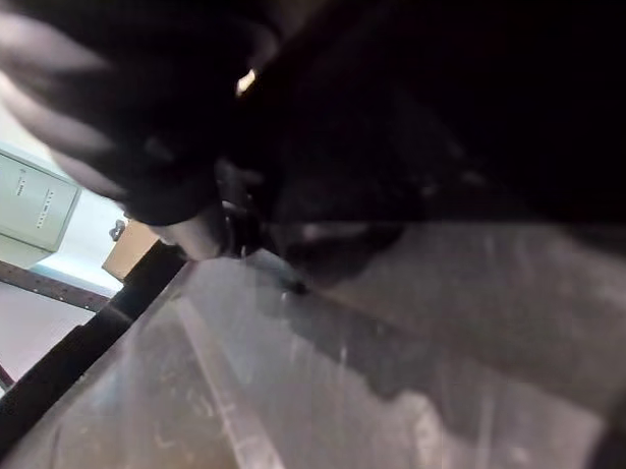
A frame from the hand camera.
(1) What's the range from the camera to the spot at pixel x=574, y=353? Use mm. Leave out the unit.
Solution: 75
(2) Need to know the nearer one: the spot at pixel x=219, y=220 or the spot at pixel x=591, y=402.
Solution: spot at pixel x=591, y=402
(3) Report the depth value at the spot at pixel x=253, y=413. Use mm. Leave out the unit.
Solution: 88
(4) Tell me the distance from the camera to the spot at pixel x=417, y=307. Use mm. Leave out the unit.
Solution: 94
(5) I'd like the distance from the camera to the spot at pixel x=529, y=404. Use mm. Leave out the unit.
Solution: 66
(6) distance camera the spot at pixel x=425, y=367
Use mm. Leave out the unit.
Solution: 76
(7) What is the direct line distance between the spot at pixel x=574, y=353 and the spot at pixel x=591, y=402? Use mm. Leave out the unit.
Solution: 16
